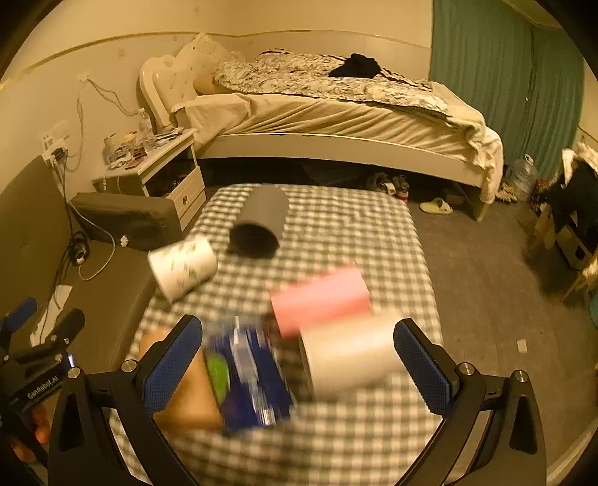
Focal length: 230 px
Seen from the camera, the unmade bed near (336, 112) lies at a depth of 95.8 cm.
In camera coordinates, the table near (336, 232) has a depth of 36.5 cm.
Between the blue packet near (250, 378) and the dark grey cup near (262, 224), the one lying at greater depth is the dark grey cup.
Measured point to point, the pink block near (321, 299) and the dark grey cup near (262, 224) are 12.2 cm apart.
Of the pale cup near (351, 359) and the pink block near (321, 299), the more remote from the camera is the pink block.
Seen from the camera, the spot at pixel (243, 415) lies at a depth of 14.1 cm.
